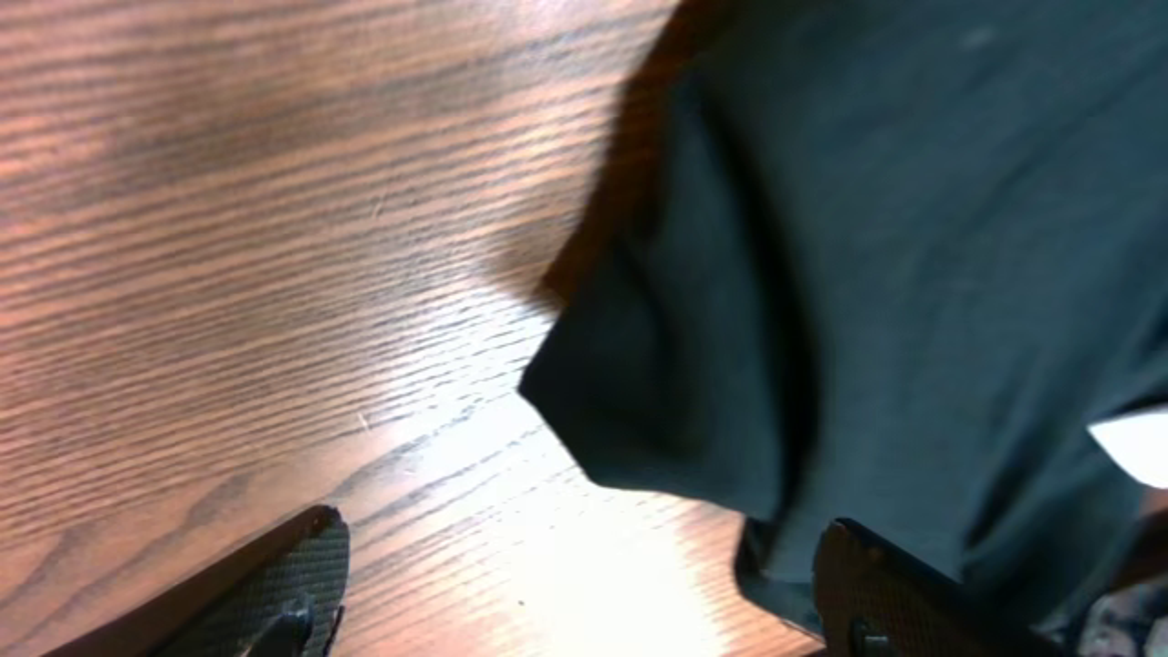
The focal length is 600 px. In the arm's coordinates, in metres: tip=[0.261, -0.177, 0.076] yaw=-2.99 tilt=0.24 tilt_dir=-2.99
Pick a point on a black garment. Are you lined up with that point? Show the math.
Black garment: pixel (849, 347)
Where the gripper would land: (512, 318)
Offset right in the image ≈ 0.087 m
Offset up in the image ≈ -0.002 m
Image right, in the arm's axes = (cos(yaw), sin(yaw)) = (cos(-2.99), sin(-2.99)) = (-0.989, -0.151)
Image up, in the arm's axes = (-sin(yaw), cos(yaw)) = (0.151, -0.989)
Move = offset right * image right + offset up * image up = 0.087 * (-0.989, -0.151) + (-0.002) * (0.151, -0.989) = (-0.086, -0.011) m
Target = tip + move = (0.261, -0.177) + (-0.086, -0.011) = (0.175, -0.188) m
Length of the move = sqrt((-0.086)^2 + (-0.011)^2) = 0.087 m
Lined up (within 0.02 m)? 0.087 >= 0.02, so no
